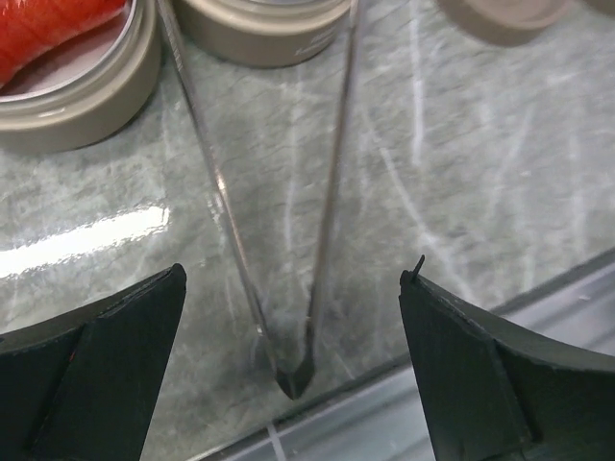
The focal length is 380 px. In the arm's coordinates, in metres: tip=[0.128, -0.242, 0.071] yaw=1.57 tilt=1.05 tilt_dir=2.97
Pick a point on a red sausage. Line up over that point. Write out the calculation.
Red sausage: pixel (35, 26)
Spot straight below the gripper: (264, 280)
Error right in the picture ≈ -0.111 m
Error up in the picture ≈ 0.109 m
Picture right, in the arm's axes = (cos(yaw), sin(yaw)) = (cos(1.57), sin(1.57)) = (0.001, 1.000)
Picture up, in the arm's axes = (-sin(yaw), cos(yaw)) = (-1.000, 0.001)
Move = error right × picture right + error up × picture up = -0.111 × (0.001, 1.000) + 0.109 × (-1.000, 0.001) = (-0.109, -0.111) m
New position = tip + move = (0.128, -0.242) + (-0.109, -0.111) = (0.019, -0.353) m
Length of the move = √((-0.109)² + (-0.111)²) = 0.156 m
Already lined up (within 0.02 m)? 0.156 ≥ 0.02, so no
